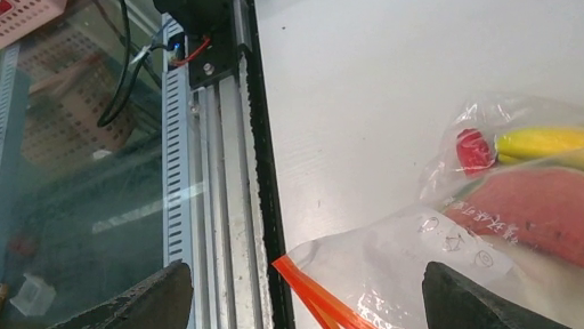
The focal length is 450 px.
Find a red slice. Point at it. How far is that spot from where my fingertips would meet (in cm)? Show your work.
Where the fingertips would meet: at (305, 271), depth ≈ 14.9 cm
Red slice: at (565, 213), depth ≈ 29.5 cm
Forward = object depth - fingertip depth = 29.5 - 14.9 = 14.6 cm
Right of the fingertips ≈ 17.1 cm
Down from the fingertips ≈ -2.2 cm
Straight-line distance = √(forward² + right² + down²) = √(14.6² + 17.1² + (-2.2)²) = 22.6 cm
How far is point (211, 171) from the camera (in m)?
0.517
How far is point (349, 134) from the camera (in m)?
0.455
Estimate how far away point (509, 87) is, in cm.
39.8
